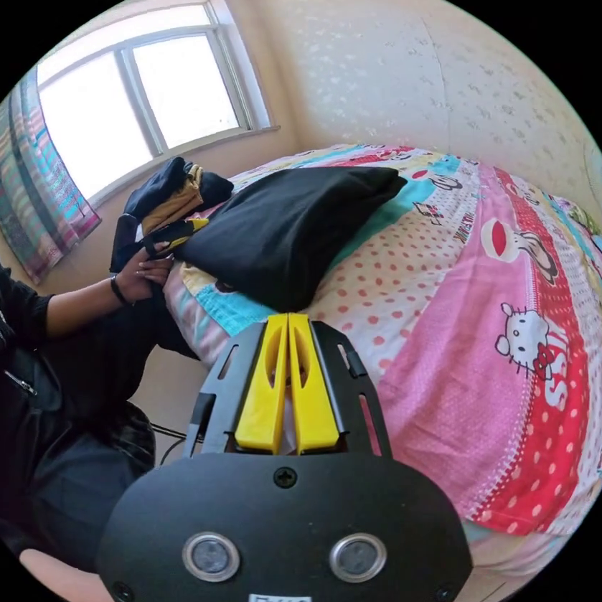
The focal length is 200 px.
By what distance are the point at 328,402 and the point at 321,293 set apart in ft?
0.430

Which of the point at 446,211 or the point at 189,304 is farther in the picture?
the point at 446,211

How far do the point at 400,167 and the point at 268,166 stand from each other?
0.716 meters

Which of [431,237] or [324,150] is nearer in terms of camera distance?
[431,237]

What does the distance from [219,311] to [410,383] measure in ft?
0.592

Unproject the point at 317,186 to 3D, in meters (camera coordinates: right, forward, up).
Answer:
(0.028, 0.288, 0.179)

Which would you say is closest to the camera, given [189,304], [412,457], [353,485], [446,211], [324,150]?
[353,485]

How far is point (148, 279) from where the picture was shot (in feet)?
1.020

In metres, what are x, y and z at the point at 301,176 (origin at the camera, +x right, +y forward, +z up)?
(0.004, 0.364, 0.249)

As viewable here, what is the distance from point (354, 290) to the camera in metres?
0.183

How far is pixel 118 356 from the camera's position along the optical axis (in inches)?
11.83

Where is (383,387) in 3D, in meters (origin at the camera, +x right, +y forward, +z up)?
(0.050, 0.107, -0.050)

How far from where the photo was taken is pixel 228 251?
0.228m

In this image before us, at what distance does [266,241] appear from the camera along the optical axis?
208 millimetres

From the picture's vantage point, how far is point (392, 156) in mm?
794

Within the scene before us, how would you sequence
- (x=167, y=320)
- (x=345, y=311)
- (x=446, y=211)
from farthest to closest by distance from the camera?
(x=167, y=320)
(x=446, y=211)
(x=345, y=311)

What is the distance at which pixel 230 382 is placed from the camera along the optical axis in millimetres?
72

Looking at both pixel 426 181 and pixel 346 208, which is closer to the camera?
pixel 346 208

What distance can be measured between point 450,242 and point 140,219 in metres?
0.788

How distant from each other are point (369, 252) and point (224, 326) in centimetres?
17.9

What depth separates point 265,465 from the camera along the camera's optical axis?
42 mm

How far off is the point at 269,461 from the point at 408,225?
0.328 metres

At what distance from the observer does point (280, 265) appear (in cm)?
18.3
